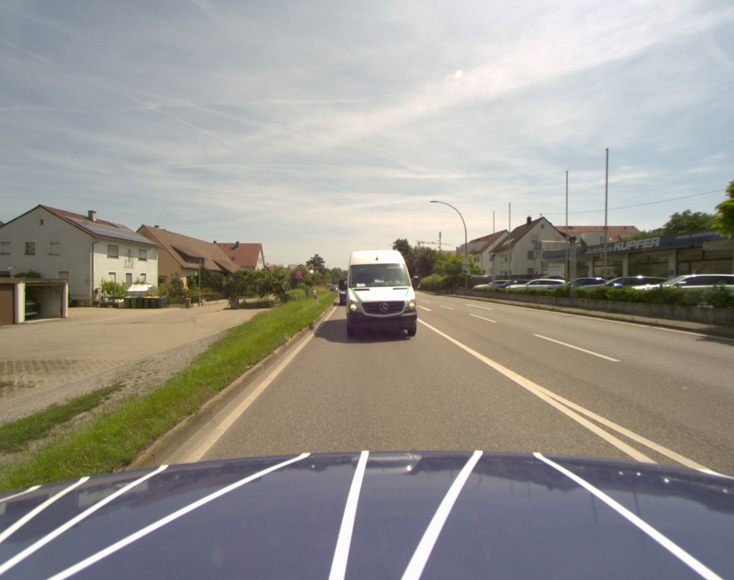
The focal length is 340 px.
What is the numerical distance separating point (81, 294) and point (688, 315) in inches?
1635

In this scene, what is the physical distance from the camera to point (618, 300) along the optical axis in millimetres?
13544

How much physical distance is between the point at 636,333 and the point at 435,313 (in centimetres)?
838

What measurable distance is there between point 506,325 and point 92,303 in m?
35.9

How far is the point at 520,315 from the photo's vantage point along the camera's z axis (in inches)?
600

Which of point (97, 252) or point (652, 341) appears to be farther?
point (97, 252)

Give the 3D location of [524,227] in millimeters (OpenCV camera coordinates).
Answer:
(27937, -11102, 59011)

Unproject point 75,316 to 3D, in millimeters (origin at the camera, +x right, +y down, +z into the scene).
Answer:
(-20852, 1885, 23977)

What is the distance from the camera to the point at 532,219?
57.0 metres

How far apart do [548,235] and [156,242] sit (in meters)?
59.3

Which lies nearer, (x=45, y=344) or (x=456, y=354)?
(x=456, y=354)

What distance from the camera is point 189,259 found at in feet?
162

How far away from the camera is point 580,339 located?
8.93m

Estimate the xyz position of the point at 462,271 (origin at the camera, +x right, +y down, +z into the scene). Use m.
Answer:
(9.64, -1.82, 33.71)

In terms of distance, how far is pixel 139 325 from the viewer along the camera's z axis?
18.8m

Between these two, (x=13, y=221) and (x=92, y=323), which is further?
(x=13, y=221)

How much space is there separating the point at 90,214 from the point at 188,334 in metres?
31.2

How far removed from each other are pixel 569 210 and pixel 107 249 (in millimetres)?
39296

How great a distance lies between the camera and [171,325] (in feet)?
60.3

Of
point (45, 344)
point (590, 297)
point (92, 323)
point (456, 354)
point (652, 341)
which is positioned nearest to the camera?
point (456, 354)

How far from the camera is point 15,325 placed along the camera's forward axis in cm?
1813

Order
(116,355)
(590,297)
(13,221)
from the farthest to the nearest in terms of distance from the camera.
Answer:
(13,221) → (590,297) → (116,355)

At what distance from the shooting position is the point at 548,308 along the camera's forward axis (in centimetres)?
1762
